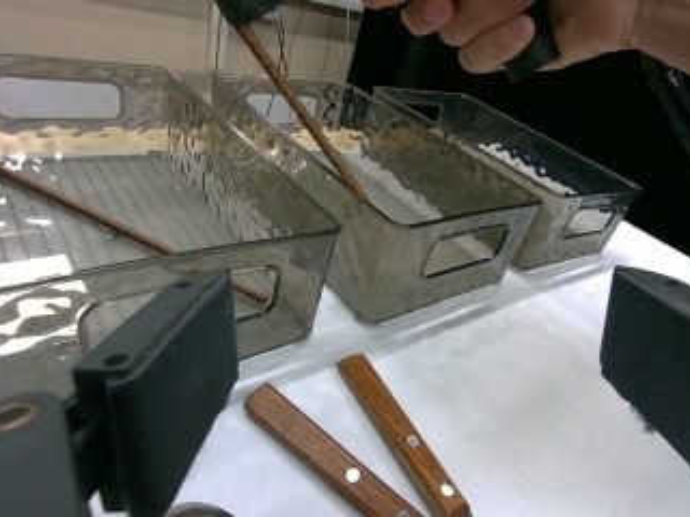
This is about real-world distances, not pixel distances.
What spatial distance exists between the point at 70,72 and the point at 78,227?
129 mm

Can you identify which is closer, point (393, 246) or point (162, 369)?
point (162, 369)

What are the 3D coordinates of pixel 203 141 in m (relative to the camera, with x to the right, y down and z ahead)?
(-0.104, -0.088, 0.360)

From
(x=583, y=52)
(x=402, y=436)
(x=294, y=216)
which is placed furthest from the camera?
(x=294, y=216)

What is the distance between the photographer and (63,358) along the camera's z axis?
18.6cm

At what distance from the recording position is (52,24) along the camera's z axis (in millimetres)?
1119

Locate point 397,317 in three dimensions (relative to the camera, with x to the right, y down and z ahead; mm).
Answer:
(36, 40, 312)

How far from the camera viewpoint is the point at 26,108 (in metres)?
0.363

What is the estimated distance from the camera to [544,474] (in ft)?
0.756

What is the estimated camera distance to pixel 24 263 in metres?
0.279

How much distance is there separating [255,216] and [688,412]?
271 mm

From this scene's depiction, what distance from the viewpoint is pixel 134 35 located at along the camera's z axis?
1.215 metres

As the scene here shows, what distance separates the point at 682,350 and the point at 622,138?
39.12 inches

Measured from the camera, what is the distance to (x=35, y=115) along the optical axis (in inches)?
14.48

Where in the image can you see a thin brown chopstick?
(298, 106)

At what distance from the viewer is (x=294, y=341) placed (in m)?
0.270

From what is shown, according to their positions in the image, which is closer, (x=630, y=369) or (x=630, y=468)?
(x=630, y=369)

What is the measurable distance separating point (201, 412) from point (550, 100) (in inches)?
44.41
